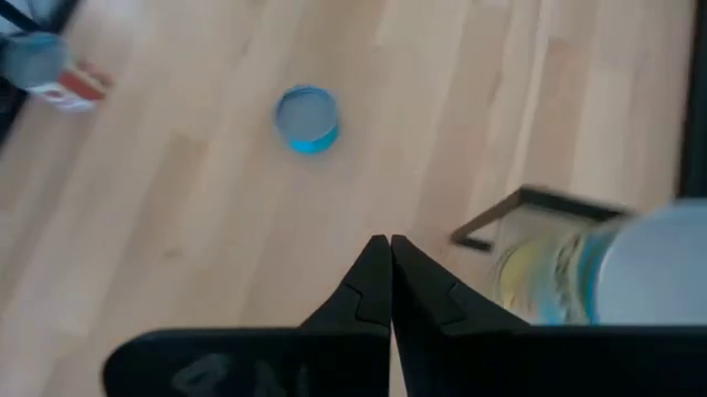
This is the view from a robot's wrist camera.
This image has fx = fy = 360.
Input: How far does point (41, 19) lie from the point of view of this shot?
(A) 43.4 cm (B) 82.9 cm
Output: (A) 43.4 cm
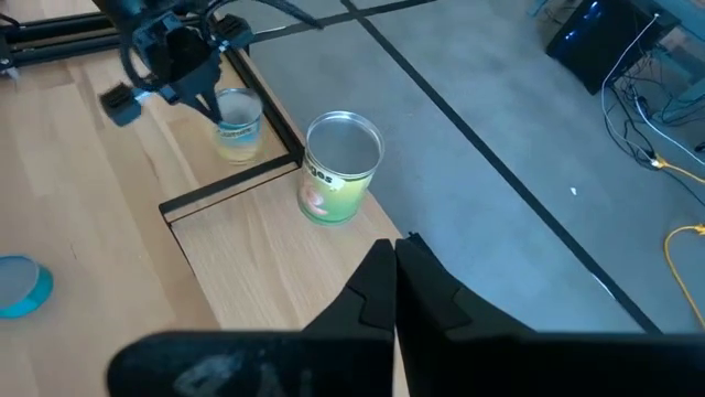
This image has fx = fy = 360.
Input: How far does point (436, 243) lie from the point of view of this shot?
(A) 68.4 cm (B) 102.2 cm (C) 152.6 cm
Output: (C) 152.6 cm
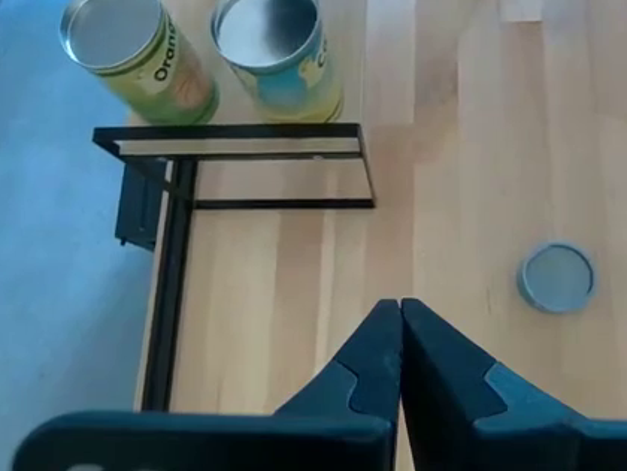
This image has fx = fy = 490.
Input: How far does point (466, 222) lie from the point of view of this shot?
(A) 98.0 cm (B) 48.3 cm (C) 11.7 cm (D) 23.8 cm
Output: (B) 48.3 cm
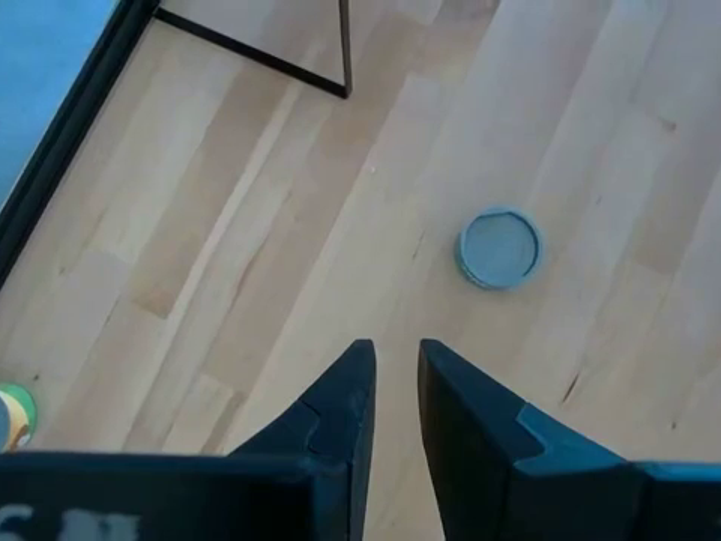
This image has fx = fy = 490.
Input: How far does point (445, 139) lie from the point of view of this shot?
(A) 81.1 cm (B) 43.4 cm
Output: (B) 43.4 cm
